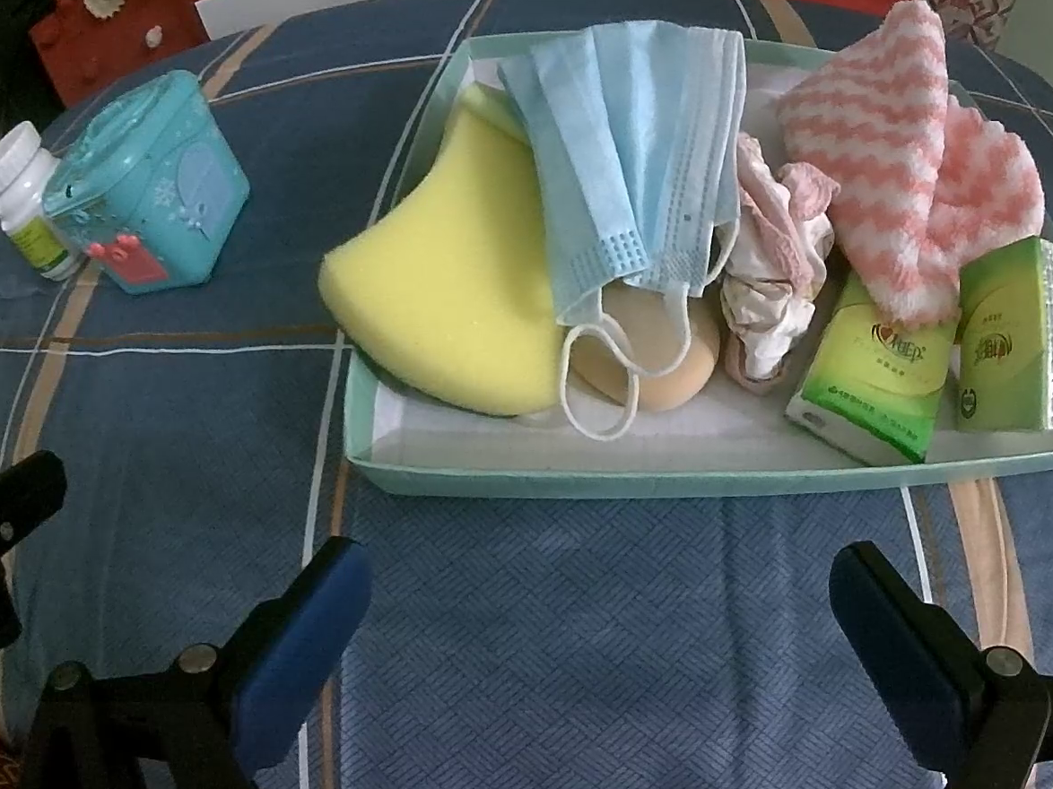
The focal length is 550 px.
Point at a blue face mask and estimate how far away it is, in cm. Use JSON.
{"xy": [636, 162], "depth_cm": 14.2}
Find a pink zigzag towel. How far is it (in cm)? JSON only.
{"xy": [901, 150], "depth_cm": 16.2}
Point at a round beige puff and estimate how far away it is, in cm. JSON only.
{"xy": [665, 358], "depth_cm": 16.5}
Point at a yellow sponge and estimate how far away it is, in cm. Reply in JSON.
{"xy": [448, 284], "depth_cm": 14.8}
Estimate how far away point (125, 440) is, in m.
0.174
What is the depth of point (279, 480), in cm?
16.9
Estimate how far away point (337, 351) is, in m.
0.194
